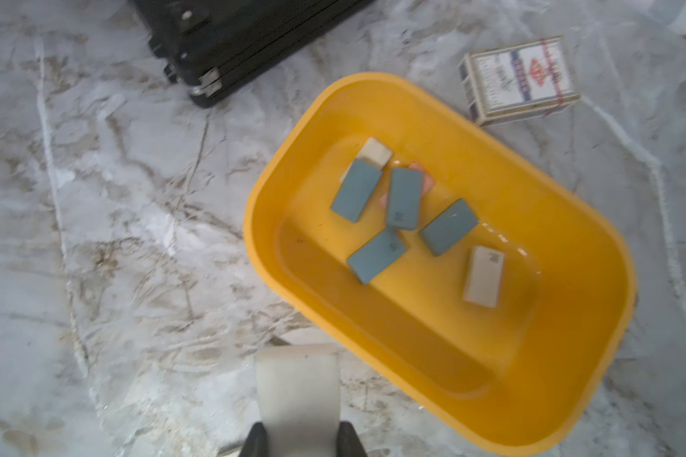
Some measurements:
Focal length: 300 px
**What's the z-distance of the white eraser from the camera?**
86 millimeters

**Range to the desk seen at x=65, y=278?**
256 millimeters

**What's the physical length of the yellow box?**
241 millimeters

**Teleop here, how wide is the yellow box so I can set the jaws?**
162 millimeters

**If I'm looking through this camera, how far away is the yellow box?**
247 millimeters

